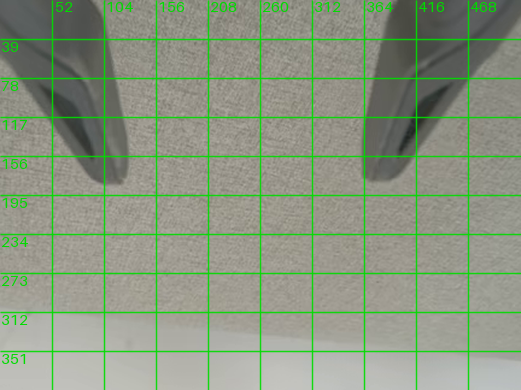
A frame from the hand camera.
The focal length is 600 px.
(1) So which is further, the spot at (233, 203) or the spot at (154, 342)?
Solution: the spot at (154, 342)
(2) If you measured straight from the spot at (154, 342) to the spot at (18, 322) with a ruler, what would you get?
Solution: around 12 cm
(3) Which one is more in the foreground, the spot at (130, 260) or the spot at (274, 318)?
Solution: the spot at (130, 260)
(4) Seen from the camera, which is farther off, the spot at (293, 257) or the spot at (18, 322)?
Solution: the spot at (18, 322)
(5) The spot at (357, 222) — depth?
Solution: around 31 cm
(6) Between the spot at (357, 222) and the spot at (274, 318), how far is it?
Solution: around 11 cm
